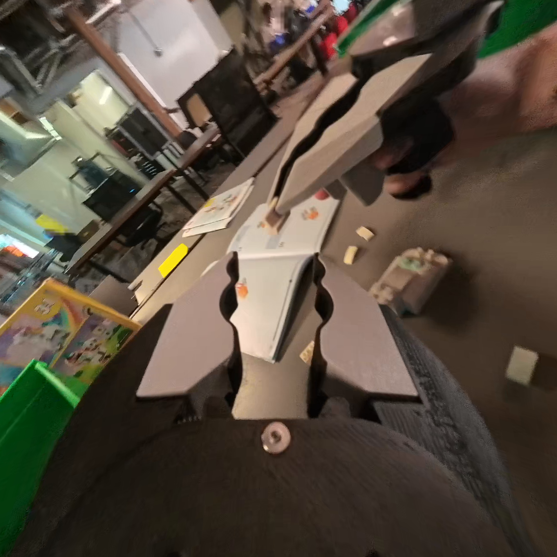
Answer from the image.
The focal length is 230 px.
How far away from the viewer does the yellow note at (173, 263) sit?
The depth is 19.7 in.
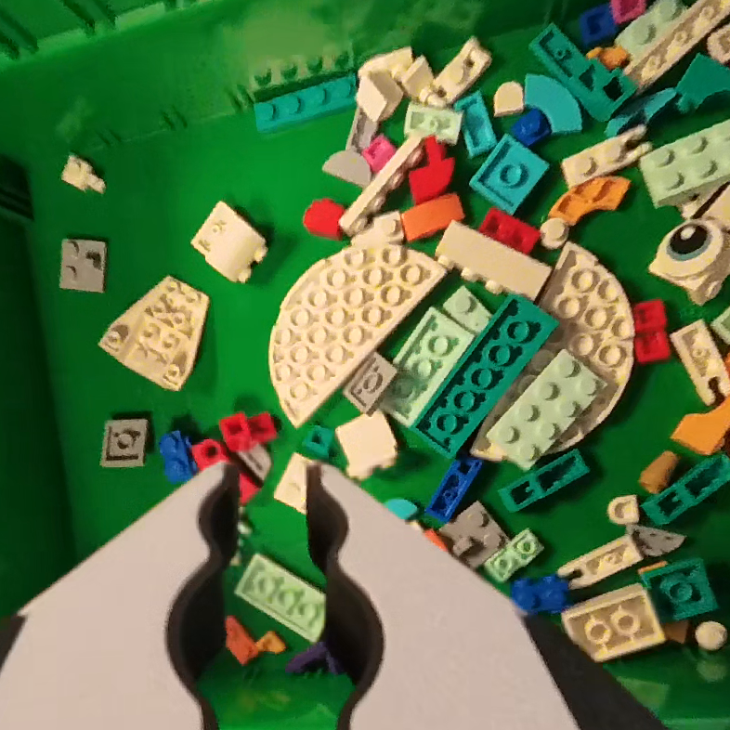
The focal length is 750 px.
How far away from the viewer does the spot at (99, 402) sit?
The depth is 10.2 in.
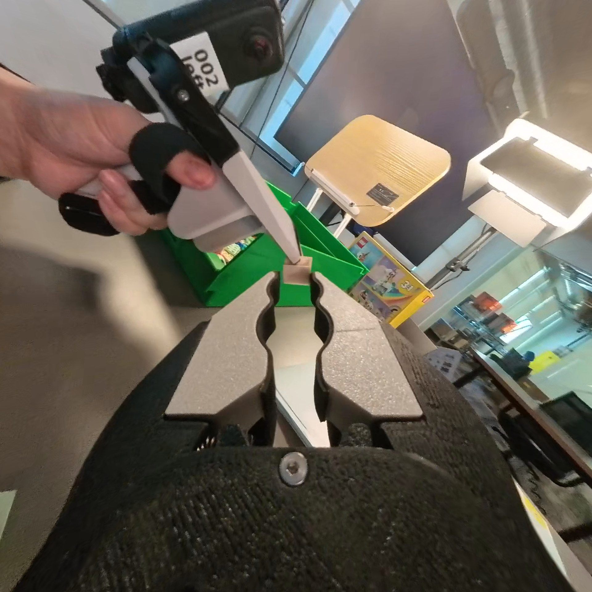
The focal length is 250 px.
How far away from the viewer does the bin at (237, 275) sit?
The depth is 9.1 in.
